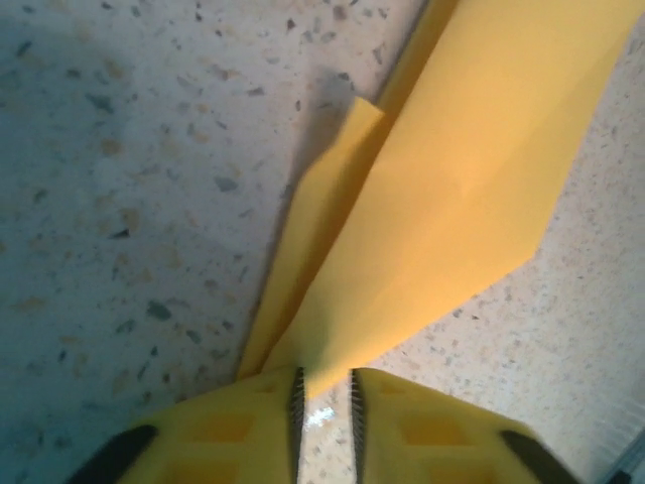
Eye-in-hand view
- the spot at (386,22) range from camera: 0.084m
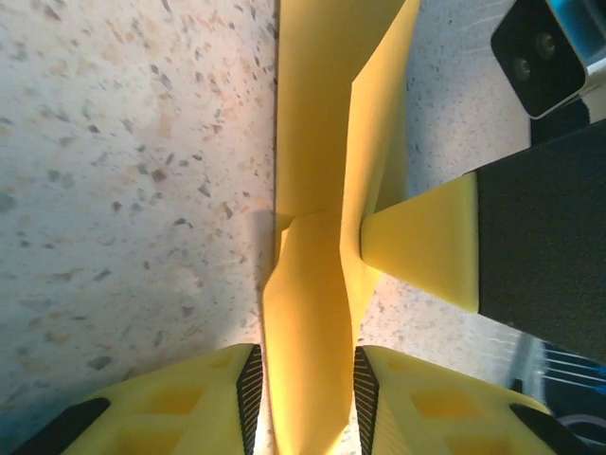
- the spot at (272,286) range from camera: 0.110m
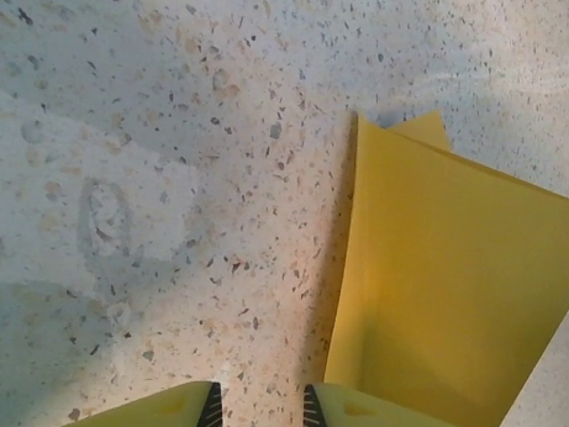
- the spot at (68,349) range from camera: 0.094m
